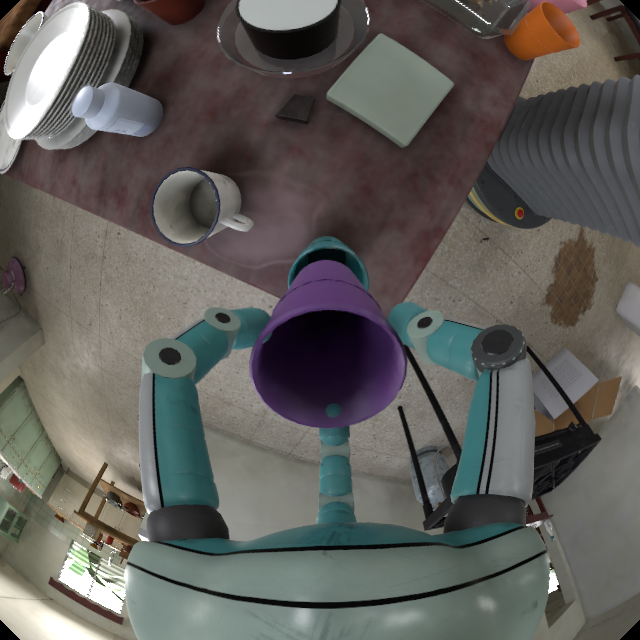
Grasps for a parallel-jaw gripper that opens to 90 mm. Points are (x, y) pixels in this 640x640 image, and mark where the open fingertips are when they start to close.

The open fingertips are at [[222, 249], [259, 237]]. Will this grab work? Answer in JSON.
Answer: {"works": false, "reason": "misses"}

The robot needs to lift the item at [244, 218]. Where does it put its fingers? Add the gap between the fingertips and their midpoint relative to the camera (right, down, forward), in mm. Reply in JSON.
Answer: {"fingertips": [[210, 163], [218, 241]], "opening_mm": 90, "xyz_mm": [-116, -129, 254]}

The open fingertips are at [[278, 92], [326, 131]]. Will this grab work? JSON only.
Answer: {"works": true}

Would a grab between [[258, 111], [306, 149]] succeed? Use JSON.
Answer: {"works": false, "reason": "slips"}

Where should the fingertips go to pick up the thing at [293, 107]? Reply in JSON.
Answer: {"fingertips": [[290, 130], [306, 92]]}

